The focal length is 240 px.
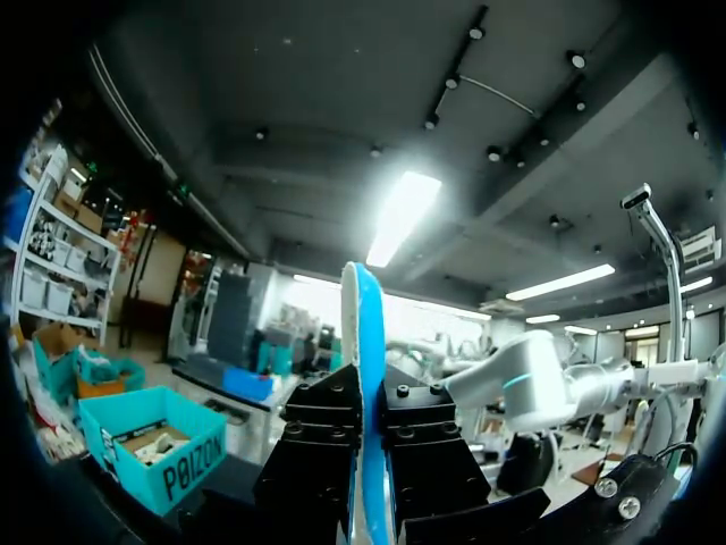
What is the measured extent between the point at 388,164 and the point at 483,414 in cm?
270.0

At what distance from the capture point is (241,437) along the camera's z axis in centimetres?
121.2

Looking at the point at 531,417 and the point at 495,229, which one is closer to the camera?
the point at 531,417

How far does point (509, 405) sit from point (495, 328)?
16.510 ft

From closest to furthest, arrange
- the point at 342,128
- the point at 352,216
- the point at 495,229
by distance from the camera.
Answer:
the point at 342,128
the point at 495,229
the point at 352,216

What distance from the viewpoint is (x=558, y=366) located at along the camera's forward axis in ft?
1.01

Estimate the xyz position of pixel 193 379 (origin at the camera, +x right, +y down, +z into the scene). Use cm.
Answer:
(-119.3, 68.5, 119.9)

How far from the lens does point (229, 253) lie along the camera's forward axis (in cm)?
412.4

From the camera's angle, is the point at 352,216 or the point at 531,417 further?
the point at 352,216

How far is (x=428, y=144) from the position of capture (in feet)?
6.14

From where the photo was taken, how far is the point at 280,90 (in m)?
1.49

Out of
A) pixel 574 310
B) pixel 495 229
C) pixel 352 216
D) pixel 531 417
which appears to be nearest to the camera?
pixel 531 417

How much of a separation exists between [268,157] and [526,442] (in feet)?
12.13

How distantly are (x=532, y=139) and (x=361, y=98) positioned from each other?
141.6 centimetres

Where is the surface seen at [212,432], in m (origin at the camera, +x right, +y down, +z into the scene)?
(-0.449, 0.440, 0.474)

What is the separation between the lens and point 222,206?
2.78 meters

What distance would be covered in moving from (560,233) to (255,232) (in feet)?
15.52

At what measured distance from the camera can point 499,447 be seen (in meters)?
1.54

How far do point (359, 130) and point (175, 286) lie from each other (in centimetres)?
401.7

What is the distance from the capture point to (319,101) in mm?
1615

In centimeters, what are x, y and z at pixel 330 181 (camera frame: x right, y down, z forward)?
(-39.3, -99.7, 229.3)

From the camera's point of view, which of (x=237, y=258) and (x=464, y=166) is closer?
(x=464, y=166)

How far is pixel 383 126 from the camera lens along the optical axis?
1.79 m
